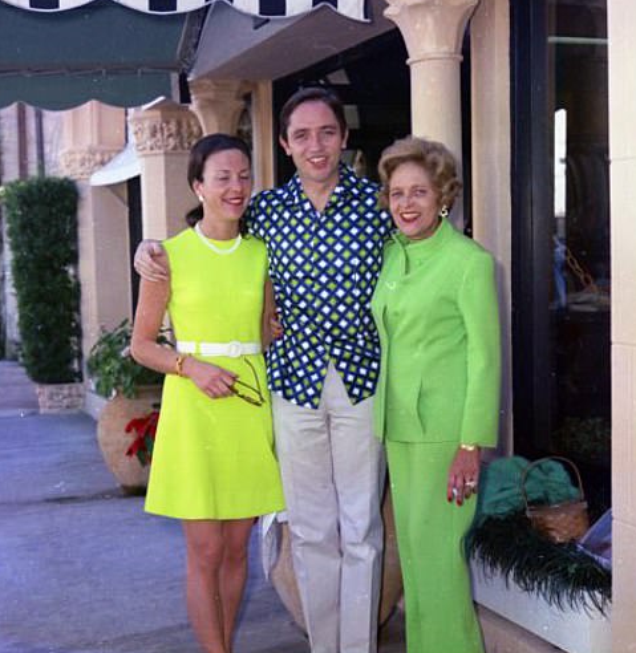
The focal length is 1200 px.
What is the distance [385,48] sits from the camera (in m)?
6.20

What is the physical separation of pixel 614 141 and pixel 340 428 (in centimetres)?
119

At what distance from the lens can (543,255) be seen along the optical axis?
4811 millimetres

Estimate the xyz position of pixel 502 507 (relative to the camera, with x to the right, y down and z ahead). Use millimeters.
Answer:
(638, 627, 4144)

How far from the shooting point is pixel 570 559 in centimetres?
379

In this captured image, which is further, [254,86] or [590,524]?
[254,86]

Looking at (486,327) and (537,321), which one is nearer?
(486,327)

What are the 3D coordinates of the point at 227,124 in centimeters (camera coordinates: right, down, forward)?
(-59, -133, 786)

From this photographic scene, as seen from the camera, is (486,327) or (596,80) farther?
(596,80)

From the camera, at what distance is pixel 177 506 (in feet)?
12.2

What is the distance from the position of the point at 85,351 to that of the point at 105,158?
1.89 metres

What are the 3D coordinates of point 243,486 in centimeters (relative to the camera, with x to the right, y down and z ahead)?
(-23, 50, 376)

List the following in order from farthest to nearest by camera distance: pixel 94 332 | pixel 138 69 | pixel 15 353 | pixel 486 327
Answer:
1. pixel 15 353
2. pixel 94 332
3. pixel 138 69
4. pixel 486 327

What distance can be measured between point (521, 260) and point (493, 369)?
1472 mm

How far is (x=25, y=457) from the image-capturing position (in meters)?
8.93

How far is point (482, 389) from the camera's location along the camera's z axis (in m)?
3.42

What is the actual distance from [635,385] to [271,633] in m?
2.04

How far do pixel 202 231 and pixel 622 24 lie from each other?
54.3 inches

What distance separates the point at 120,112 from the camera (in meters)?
11.8

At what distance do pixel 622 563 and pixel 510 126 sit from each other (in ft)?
6.61

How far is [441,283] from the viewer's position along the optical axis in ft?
11.4

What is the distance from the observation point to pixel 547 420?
489 cm

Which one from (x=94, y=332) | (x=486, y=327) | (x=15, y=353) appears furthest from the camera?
(x=15, y=353)
